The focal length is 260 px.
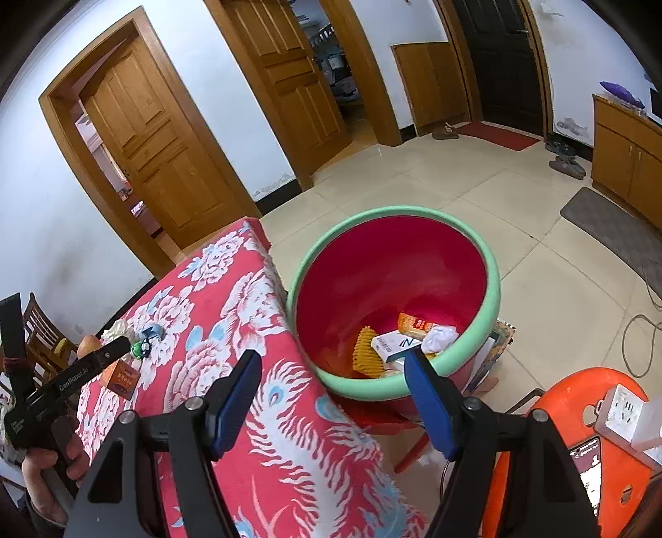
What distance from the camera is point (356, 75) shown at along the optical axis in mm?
1541

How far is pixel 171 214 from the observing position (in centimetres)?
181.0

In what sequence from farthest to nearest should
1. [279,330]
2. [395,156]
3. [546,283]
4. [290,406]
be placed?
[395,156]
[546,283]
[279,330]
[290,406]

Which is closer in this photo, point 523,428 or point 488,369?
point 523,428

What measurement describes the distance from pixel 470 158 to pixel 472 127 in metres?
0.813

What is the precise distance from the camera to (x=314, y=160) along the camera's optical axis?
6.540 feet

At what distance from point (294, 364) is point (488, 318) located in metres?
0.164

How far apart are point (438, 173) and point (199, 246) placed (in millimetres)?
1894

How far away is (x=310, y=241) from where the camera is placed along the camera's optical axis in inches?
52.41

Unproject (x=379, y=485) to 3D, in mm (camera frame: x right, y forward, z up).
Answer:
(31, 128, -129)

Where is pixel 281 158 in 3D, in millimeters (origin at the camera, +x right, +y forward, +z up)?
(-356, 1600, 911)

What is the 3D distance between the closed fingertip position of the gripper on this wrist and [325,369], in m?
0.165

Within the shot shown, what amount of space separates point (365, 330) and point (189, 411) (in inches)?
15.56

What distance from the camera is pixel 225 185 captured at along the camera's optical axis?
1.705 meters

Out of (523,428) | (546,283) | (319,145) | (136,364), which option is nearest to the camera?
(523,428)

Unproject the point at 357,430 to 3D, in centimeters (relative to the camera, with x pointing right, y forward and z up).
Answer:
(2.0, 17.5, -11.1)

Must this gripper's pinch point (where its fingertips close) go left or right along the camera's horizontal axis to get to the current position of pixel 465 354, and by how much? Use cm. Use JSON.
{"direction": "right", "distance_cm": 10.1}

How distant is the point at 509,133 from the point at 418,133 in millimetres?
859

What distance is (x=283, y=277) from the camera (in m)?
1.219

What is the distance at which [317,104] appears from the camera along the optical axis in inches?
72.72

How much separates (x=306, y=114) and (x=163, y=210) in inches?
57.86

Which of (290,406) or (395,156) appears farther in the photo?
(395,156)

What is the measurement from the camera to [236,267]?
35.0 cm

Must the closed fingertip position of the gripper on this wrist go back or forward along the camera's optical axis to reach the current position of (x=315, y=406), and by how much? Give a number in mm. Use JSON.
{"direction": "forward", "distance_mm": 44}

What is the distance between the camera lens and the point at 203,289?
0.346m

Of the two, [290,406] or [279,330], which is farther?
[279,330]

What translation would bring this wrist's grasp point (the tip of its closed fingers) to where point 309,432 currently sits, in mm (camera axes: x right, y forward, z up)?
(-17, 31, -67)
